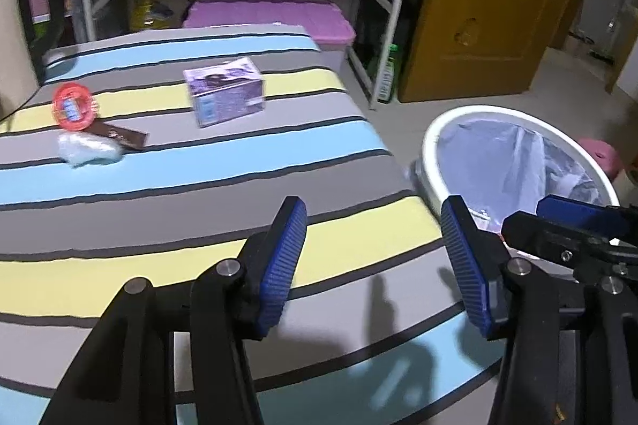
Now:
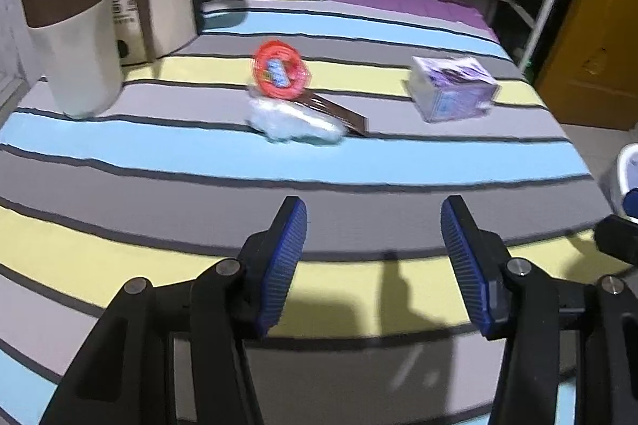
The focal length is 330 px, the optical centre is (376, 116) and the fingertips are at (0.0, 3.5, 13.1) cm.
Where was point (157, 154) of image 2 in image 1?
[4, 192]
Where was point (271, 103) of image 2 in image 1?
[66, 136]
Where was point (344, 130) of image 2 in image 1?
[121, 148]
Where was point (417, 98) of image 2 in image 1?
[194, 107]
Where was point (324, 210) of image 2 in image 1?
[101, 216]
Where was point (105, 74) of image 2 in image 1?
out of view
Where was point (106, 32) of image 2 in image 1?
out of view
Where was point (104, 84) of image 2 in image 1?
out of view
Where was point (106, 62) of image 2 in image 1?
out of view
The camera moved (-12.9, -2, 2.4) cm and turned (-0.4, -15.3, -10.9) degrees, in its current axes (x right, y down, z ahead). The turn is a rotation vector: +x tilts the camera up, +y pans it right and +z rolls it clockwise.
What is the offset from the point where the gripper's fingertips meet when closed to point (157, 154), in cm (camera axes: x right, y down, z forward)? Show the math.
In image 1: (4, 192)
Lens distortion: too large to triangulate
Depth by eye ≈ 19.7 cm
Right of the camera ≈ -15.7 cm
Down from the camera ≈ 2.7 cm
Offset = (right, down, depth) - fingertips = (-15.7, 2.7, 19.7) - (0.0, 3.5, 13.1) = (-15.7, -0.8, 6.6) cm
Between the fingers? no
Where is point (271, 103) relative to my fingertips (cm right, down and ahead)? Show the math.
In image 1: (66, 136)
Lens distortion: too large to triangulate
Depth by eye ≈ 22.4 cm
Right of the camera ≈ -7.4 cm
Down from the camera ≈ -1.0 cm
Offset = (right, down, depth) - fingertips = (-7.4, -1.0, 22.4) - (0.0, 3.5, 13.1) = (-7.4, -4.5, 9.3) cm
Between the fingers? no
